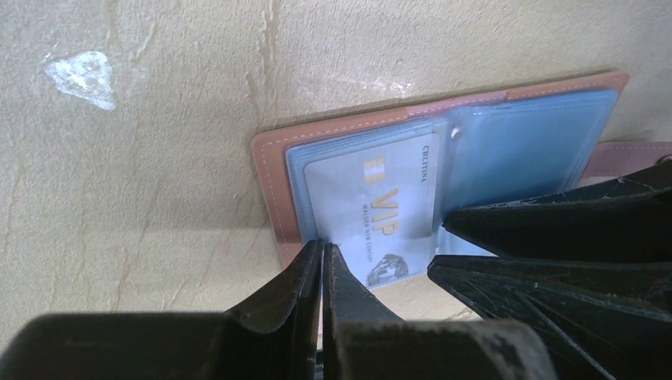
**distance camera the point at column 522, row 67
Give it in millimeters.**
133 mm

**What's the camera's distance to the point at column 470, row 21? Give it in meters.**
0.116 m

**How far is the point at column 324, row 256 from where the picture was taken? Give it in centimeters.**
12.9 cm

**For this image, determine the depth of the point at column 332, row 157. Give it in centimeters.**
13.0 cm

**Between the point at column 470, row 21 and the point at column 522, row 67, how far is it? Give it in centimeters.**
3.3 cm

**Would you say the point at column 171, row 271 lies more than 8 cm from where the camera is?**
yes

